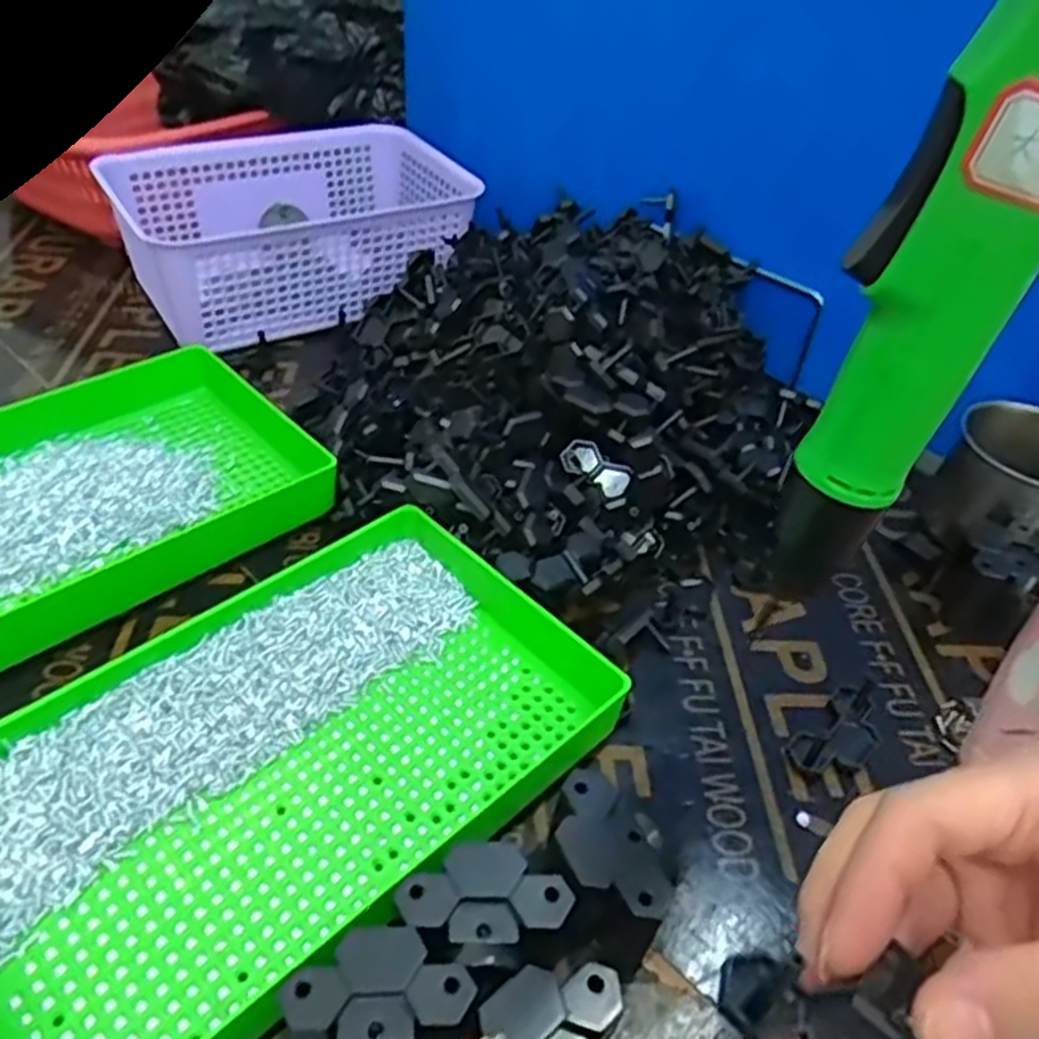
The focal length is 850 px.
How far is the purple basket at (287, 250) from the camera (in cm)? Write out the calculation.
Opposite edges: (122, 243), (484, 189)
Actual size ~ 26.7 cm
Size in pixels = sqrt((484 - 122)**2 + (243 - 189)**2) = 366 px
Distance from the camera = focal length * actual size / size in pixels = 850 * 26.7 / 366 = 62.0 cm
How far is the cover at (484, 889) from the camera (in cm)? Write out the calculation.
Opposite edges: (395, 894), (574, 894)
Actual size ~ 6.0 cm
Size in pixels = 574 - 395 = 179 px
Distance from the camera = focal length * actual size / size in pixels = 850 * 6.0 / 179 = 28.5 cm
